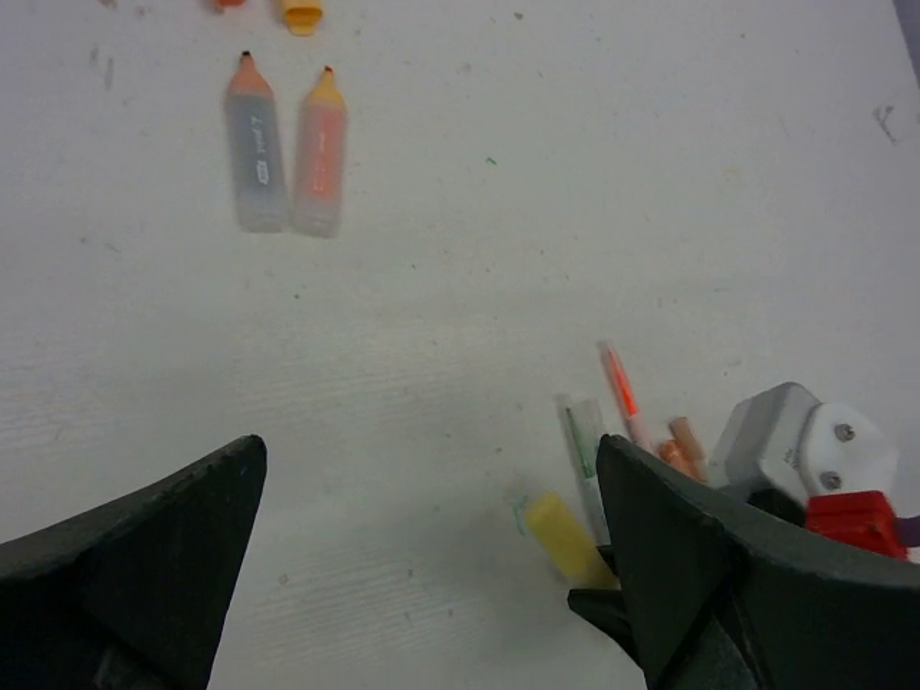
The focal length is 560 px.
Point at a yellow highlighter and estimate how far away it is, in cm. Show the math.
Position in the image: (551, 521)
Edge pixels: (552, 561), (587, 536)
Span in pixels = sqrt((587 - 552)**2 + (561 - 536)**2) = 43 px
Real span ~ 2.3 cm
Distance = focal length * real span / span in pixels = 560 * 2.3 / 43 = 30.0 cm
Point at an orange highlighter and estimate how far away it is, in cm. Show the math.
Position in the image: (318, 194)
Edge pixels: (299, 150), (342, 152)
Span in pixels = sqrt((342 - 299)**2 + (152 - 150)**2) = 43 px
Real span ~ 2.4 cm
Distance = focal length * real span / span in pixels = 560 * 2.4 / 43 = 31.3 cm
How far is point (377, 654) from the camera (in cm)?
28.5
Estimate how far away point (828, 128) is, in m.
0.543
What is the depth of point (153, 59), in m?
0.294
